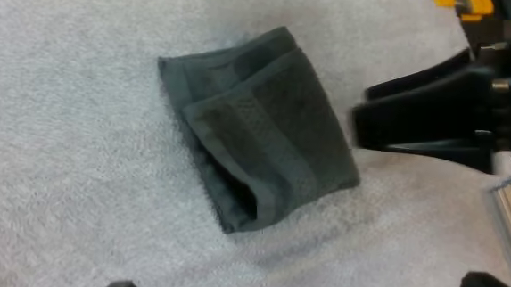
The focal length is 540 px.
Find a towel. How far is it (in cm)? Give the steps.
Location: (265, 141)
Edges: (226, 50), (294, 208)
Apparent size = √((294 - 226)² + (208 - 50)²) = 172 px
Actual size ≈ 15.1 cm
Depth = focal length · actual size / apparent size = 540 · 15.1 / 172 = 47.4 cm
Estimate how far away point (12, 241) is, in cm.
35.2
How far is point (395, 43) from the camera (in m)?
0.618
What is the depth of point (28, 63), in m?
0.389
